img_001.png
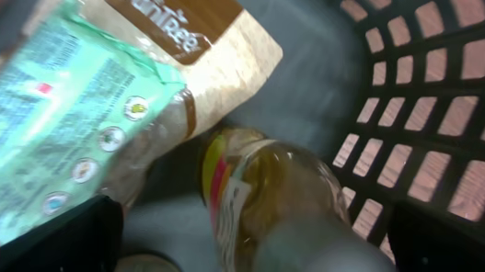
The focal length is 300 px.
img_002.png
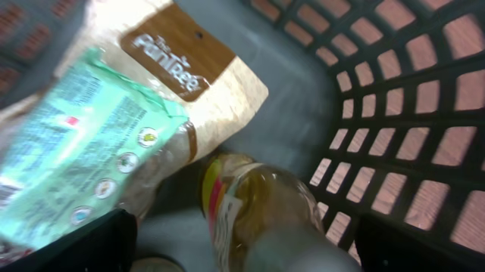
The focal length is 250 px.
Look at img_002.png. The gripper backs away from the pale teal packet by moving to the right.
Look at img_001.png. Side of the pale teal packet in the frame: left.
